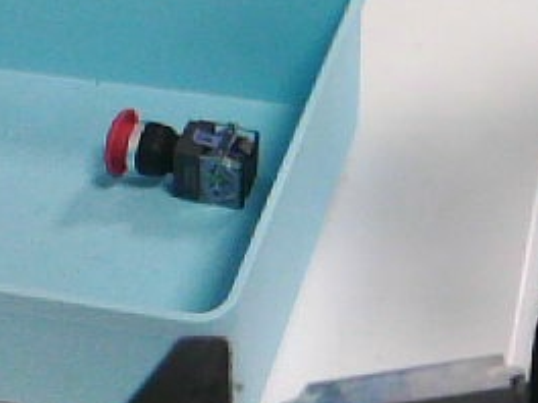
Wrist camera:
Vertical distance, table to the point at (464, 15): 0.0 cm
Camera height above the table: 40.8 cm
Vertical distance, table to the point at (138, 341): 7.4 cm
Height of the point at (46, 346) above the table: 5.8 cm
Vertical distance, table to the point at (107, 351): 6.2 cm
